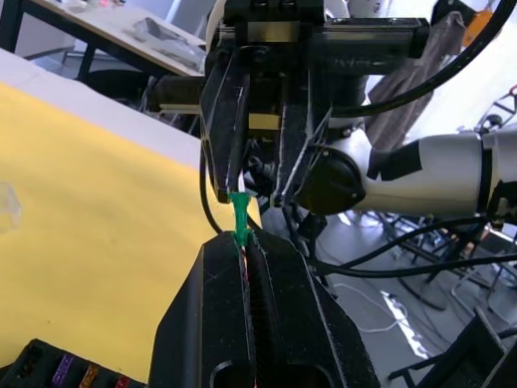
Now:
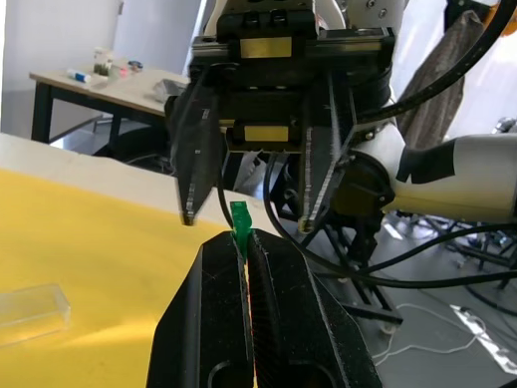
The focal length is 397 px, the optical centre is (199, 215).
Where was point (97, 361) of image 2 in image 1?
[44, 264]
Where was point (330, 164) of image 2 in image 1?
moved
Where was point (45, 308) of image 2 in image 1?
out of view
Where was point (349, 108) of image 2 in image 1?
moved
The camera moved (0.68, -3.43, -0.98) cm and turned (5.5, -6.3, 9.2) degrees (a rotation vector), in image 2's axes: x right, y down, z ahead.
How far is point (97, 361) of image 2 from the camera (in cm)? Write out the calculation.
Match in image 1: (44, 264)
Lens distortion: small
With the camera's turn undone = (44, 264) rotated by (-5.5, 6.3, -9.2) degrees = (102, 321)
Disparity in y = 321 − 361 = -40 px
Pixels from centre = 321 − 215 = 106 px
Depth = (focal length × move down − pixels from centre × move ahead) ÷ disparity = (397 × (-3.43) − 106 × (-0.98)) ÷ (-40) = (-1361.71 − (-103.88)) ÷ (-40) = -1257.83 ÷ (-40) = 31.4 cm
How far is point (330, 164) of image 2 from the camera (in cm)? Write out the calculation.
Match in image 1: it moved, so can't triangulate
Depth ≈ 13.2 cm
